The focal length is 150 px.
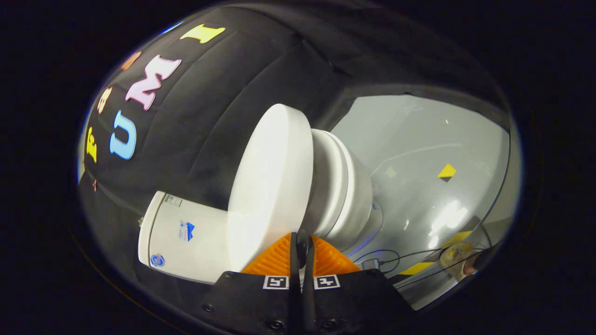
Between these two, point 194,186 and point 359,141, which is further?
point 194,186

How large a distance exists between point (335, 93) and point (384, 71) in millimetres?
309

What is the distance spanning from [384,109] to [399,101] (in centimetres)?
7.3

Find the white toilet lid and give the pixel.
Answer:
(273, 186)

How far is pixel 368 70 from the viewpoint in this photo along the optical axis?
494mm

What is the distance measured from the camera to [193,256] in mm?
240

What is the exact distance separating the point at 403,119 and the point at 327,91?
0.444m

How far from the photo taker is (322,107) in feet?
2.341

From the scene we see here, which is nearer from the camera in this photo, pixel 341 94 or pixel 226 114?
pixel 226 114

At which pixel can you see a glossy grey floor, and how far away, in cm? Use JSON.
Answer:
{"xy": [419, 153], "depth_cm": 30.7}

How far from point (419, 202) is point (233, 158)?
0.780 m

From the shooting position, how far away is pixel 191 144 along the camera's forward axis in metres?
0.585

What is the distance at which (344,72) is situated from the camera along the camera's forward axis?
0.591 m

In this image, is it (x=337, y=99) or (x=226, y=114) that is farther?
(x=337, y=99)

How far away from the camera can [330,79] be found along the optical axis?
24.64 inches

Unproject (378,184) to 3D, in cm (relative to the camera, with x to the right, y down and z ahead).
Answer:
(20.2, 3.1, 37.0)

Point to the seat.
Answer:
(333, 181)

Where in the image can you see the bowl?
(358, 204)

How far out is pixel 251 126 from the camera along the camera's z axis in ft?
2.143

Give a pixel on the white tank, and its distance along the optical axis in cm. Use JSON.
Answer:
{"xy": [186, 237], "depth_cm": 27.1}

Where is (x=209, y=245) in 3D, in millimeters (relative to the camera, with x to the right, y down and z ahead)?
(-240, 212, 295)

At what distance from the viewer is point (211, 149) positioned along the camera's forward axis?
25.40 inches
